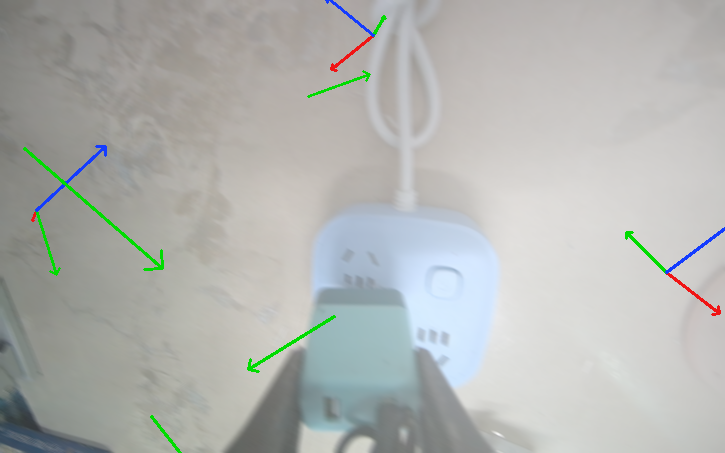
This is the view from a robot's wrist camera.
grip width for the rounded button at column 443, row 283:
0.6 inches.
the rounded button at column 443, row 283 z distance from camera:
5.0 inches.
